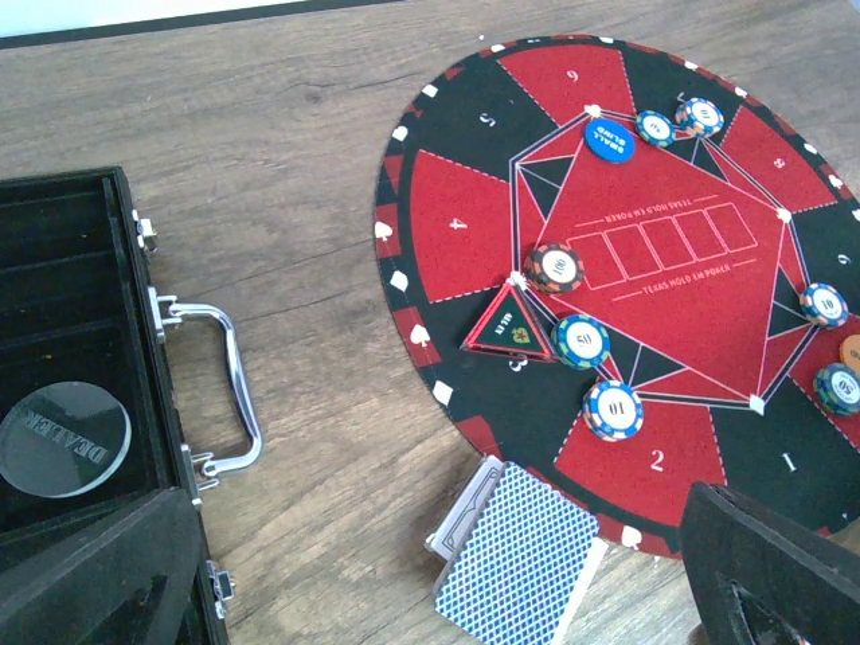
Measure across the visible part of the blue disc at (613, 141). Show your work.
Real span ≈ 4.9 cm
Opposite edges: (584, 127), (634, 152)
Span in pixels = √((634 - 584)² + (152 - 127)²) = 56 px
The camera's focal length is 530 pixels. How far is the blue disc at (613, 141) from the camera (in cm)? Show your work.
Depth = focal length × real span / span in pixels = 530 × 4.9 / 56 = 46.4 cm
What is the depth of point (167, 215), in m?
0.352
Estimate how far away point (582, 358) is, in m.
0.367
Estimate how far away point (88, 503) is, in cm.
27.1
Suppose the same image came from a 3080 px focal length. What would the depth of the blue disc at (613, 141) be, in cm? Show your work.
Depth = focal length × real span / span in pixels = 3080 × 4.9 / 56 = 269.5 cm
